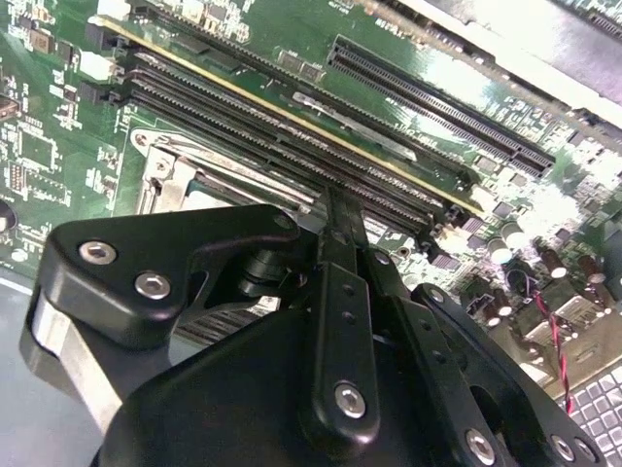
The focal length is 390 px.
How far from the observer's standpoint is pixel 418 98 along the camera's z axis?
0.445ft

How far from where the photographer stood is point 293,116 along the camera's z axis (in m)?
0.120

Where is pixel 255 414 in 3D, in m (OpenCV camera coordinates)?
(-0.009, 0.030, 0.063)

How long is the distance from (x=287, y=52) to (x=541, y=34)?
0.306 feet

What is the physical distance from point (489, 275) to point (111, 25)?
0.593ft

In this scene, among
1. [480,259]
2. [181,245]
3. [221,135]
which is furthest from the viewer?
[480,259]

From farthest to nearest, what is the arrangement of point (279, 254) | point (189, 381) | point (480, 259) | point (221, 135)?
point (480, 259)
point (221, 135)
point (279, 254)
point (189, 381)

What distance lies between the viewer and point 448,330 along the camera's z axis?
110mm

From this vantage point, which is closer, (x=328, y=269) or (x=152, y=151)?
(x=328, y=269)

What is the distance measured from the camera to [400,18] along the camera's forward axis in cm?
6.8

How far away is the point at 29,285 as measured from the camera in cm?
22.4

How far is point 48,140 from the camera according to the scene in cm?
17.3

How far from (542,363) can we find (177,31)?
20.6 cm

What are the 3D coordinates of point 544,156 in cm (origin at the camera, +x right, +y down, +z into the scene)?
(8.6, -2.7, 13.9)

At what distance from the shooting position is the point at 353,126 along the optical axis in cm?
13.3

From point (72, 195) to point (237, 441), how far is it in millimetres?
176

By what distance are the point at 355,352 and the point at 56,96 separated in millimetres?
165

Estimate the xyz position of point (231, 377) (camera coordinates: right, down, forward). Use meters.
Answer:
(-0.014, 0.026, 0.067)

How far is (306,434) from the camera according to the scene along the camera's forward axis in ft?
0.205

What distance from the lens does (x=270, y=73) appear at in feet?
0.458

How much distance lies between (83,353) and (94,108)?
13.0 cm

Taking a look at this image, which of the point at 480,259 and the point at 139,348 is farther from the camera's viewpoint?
the point at 480,259

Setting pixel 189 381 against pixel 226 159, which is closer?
pixel 189 381
